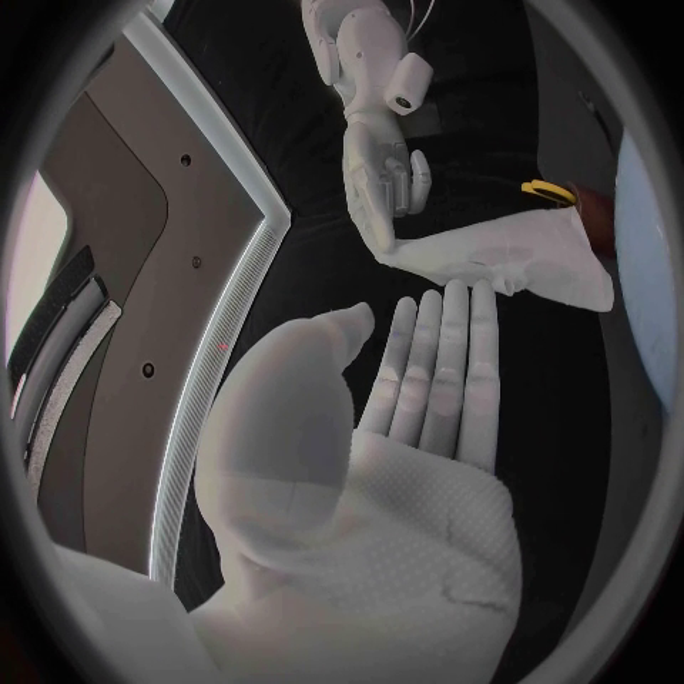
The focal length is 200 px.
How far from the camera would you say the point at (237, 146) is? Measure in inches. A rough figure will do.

About 39 in.

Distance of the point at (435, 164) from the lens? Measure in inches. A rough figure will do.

About 34 in.

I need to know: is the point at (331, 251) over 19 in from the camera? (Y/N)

Y.

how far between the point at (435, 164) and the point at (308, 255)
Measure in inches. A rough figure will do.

About 36 in.

